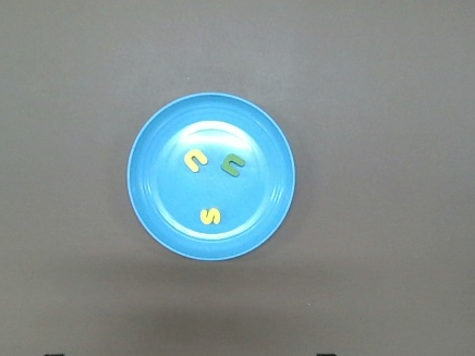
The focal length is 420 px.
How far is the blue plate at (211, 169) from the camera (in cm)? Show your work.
True size ~ 19.6 cm
Edges: (211, 93), (211, 259)
Apparent size = 259 - 93 = 166 px
Depth = focal length * true size / apparent size = 420 * 19.6 / 166 = 49.6 cm
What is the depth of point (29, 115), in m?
0.51
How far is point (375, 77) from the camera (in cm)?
50.7
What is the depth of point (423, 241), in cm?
52.5
